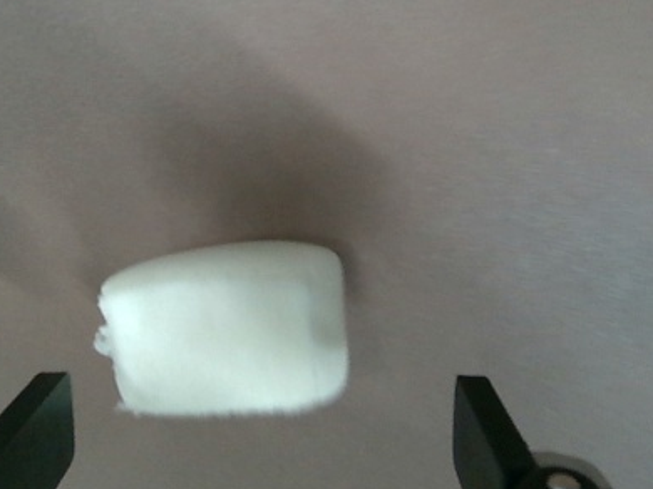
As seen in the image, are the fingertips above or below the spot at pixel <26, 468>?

Above.

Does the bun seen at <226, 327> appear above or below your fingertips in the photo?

Above.

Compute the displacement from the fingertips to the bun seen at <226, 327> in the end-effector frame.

Left 0.010 m, up 0.020 m and forward 0.007 m.

